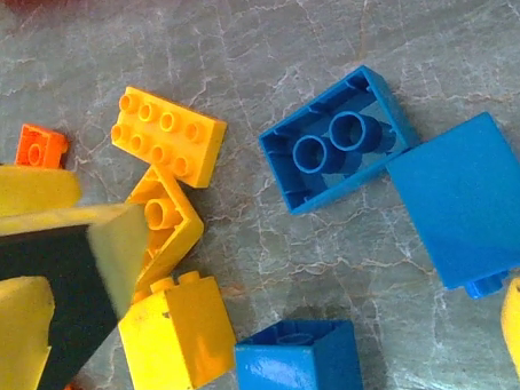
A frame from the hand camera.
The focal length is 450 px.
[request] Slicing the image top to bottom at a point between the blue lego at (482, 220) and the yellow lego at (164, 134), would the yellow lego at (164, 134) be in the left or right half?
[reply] left
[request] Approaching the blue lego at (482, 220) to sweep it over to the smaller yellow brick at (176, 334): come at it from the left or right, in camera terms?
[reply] right
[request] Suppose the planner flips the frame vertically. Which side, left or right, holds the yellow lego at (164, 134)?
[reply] left
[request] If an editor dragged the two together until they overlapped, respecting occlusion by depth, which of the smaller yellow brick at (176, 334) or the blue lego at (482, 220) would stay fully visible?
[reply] the blue lego
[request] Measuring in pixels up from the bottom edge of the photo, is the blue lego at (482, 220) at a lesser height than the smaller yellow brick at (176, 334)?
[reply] no
